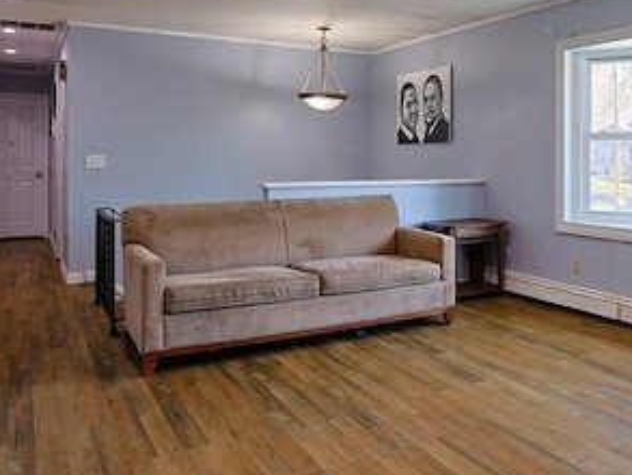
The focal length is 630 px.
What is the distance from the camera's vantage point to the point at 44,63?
8919 mm

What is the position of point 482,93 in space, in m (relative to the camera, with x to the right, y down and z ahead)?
(1.53, -1.31, 5.51)

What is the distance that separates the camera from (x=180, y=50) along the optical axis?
6432 millimetres

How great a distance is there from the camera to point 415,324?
4.57 m

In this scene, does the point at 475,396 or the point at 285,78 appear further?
the point at 285,78

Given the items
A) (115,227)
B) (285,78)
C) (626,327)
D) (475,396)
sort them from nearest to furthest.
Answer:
(475,396) < (626,327) < (115,227) < (285,78)

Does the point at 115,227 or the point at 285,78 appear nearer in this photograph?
the point at 115,227

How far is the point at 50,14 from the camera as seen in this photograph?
5.73 m

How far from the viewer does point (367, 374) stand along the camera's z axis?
11.9 feet

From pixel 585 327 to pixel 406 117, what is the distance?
3.23 meters

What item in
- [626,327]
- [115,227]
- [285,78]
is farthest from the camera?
[285,78]

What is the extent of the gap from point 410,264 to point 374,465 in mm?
2000

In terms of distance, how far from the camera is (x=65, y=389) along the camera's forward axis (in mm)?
3631

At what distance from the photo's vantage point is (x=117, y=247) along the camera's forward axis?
5643 millimetres

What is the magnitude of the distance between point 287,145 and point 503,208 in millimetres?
2705

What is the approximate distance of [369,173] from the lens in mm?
7512

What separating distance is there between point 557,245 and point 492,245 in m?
0.76

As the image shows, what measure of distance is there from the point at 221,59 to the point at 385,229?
2.91 meters

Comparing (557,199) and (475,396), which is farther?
(557,199)

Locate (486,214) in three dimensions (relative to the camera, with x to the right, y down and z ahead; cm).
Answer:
(156, -20, 556)

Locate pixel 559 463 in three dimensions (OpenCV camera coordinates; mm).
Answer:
(965, 878, 2474)

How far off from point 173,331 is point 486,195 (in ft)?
9.96

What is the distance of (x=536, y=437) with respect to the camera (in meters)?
2.70
